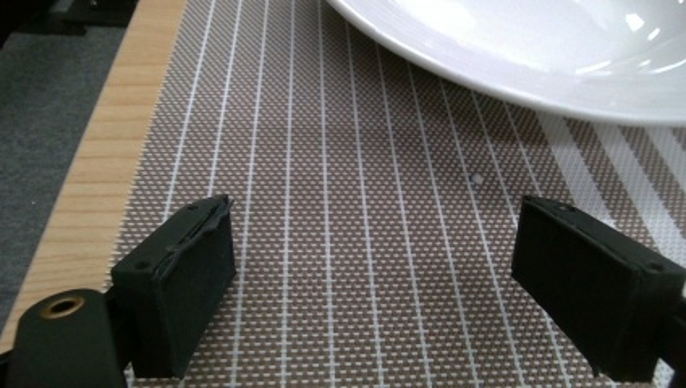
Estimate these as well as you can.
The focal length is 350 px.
The spot at pixel [539, 241] appears at a camera distance of 8 centimetres.
The spot at pixel [117, 172] appears at a camera distance of 12 centimetres.
The spot at pixel [342, 356] appears at a camera distance of 9 centimetres.
The spot at pixel [617, 177] appears at a camera distance of 13 centimetres.
